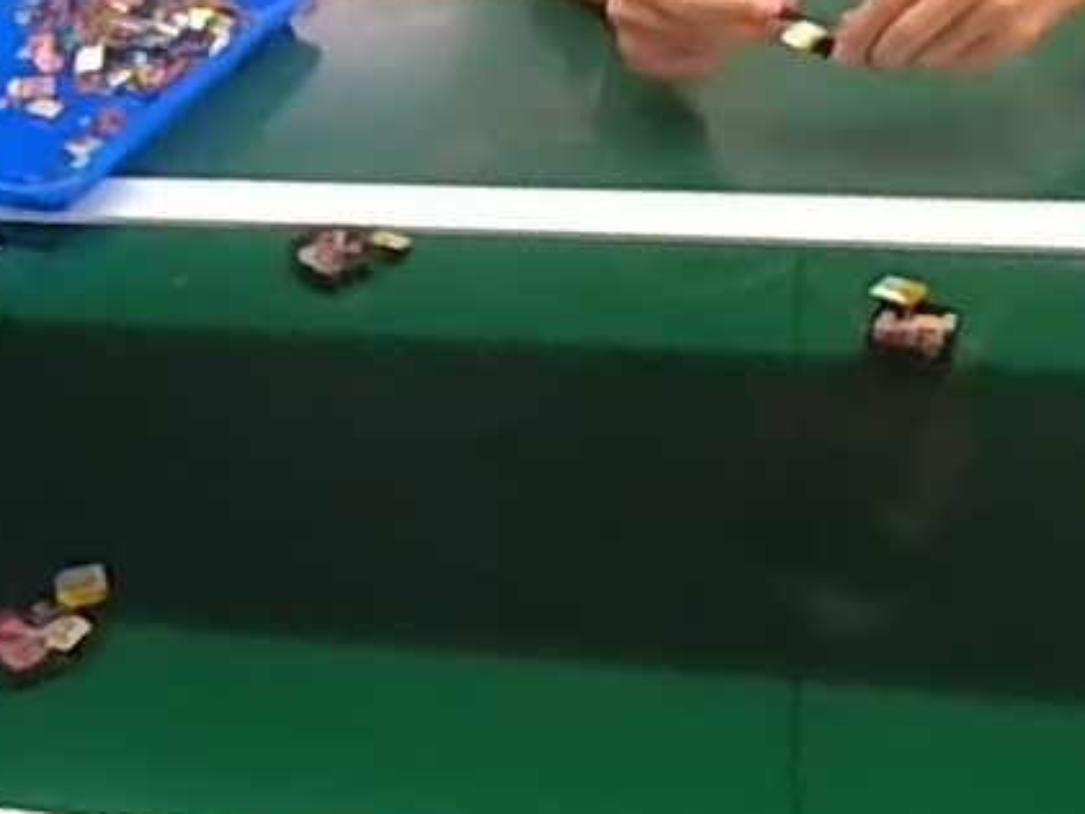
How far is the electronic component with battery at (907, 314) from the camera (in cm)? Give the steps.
Opposite edges: (869, 319), (959, 319)
Physical size ≈ 4.3 cm
Size in the image = 959 − 869 = 90 px
Focal length ≈ 1680 px
Distance = focal length × physical size ÷ size in the image = 1680 × 4.3 ÷ 90 = 80.3 cm
